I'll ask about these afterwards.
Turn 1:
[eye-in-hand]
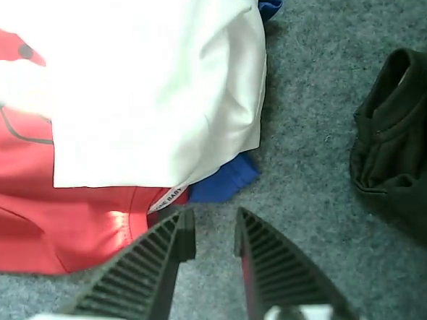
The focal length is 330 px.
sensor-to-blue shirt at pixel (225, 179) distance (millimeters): 235
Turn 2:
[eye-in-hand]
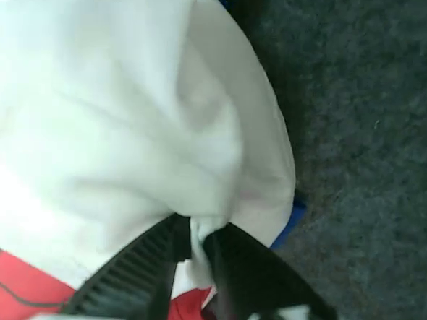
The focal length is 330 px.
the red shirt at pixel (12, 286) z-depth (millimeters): 148
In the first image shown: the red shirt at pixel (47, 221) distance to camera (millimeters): 222
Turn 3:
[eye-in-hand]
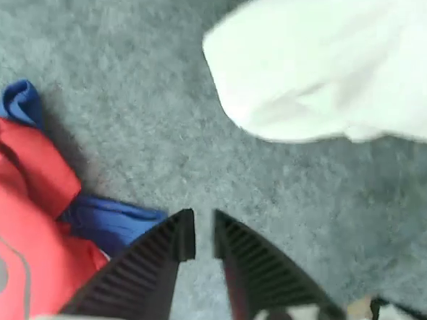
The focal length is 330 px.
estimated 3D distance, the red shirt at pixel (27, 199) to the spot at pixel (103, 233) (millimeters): 62
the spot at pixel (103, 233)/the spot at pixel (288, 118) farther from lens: spot at pixel (103, 233)
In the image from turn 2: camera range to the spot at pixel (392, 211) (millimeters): 187
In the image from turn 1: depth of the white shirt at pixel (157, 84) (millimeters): 173
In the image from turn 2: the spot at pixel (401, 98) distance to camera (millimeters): 168
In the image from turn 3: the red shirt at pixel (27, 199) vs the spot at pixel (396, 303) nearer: red shirt at pixel (27, 199)
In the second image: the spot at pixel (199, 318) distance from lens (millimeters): 184
